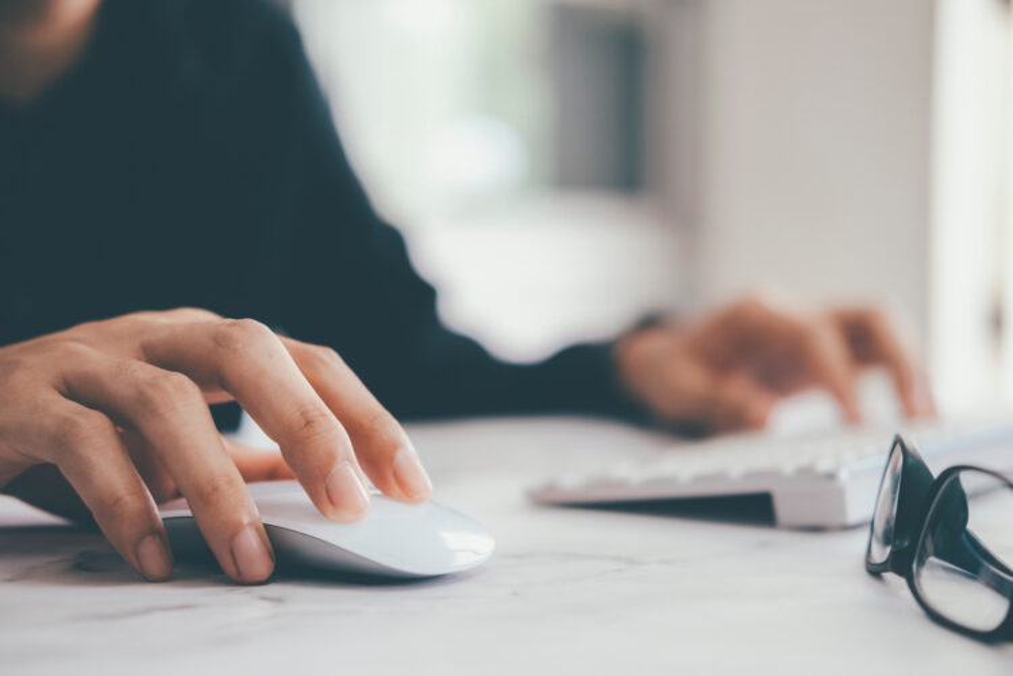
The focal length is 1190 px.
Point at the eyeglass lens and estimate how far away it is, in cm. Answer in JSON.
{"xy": [886, 509], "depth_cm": 36.7}
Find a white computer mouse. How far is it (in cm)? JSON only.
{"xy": [357, 541], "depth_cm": 36.0}
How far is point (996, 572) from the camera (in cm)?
32.2
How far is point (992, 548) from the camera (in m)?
0.327
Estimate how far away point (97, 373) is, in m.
0.387
